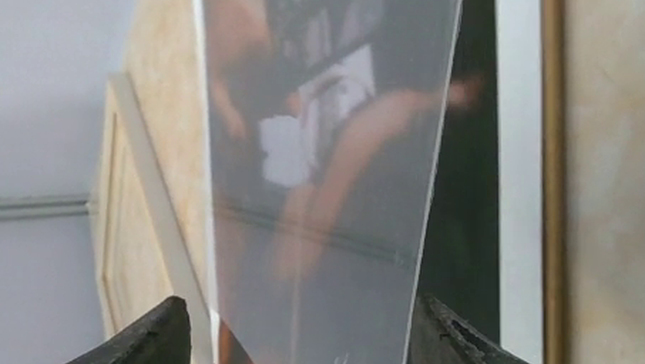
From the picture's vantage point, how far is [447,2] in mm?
198

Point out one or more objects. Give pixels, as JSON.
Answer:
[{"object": "clear sheet", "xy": [341, 93]}]

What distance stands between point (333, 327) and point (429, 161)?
0.102 metres

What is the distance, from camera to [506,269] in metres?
0.178

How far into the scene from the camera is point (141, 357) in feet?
0.331

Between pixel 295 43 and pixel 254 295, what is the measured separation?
14.8 cm

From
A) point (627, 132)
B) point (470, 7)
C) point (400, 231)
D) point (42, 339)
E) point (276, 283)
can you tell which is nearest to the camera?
point (627, 132)

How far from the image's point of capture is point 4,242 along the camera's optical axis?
1.023 m

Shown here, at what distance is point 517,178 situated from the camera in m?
0.173

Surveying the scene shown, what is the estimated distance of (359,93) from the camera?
0.812ft

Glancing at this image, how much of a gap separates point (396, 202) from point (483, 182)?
47mm

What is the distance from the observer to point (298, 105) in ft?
0.975

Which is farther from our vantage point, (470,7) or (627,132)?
(470,7)

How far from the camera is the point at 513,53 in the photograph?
174 mm

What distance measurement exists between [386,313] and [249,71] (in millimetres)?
173

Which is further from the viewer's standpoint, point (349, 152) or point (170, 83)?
point (170, 83)

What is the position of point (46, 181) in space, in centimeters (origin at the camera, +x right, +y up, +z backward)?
(-45.2, 0.0, -100.1)

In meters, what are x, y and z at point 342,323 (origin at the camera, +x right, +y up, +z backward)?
(0.009, -0.062, -0.267)
